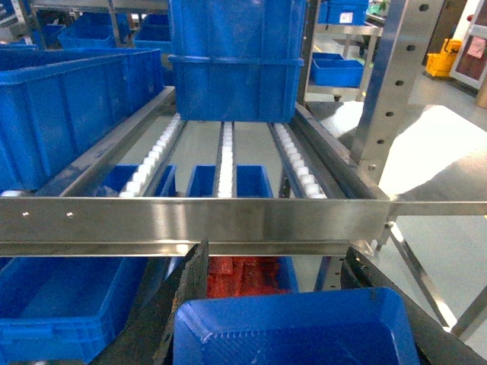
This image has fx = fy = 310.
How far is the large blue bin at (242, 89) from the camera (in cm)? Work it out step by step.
Real size ≈ 31.8 cm
Endpoints: (175, 87), (296, 91)
Size in pixels = √((296 - 175)² + (91 - 87)²) = 121 px
Distance = focal length · real size / size in pixels = 310 · 31.8 / 121 = 81.5 cm
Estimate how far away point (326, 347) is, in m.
0.059
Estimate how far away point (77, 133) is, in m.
0.570
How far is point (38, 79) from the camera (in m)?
0.448
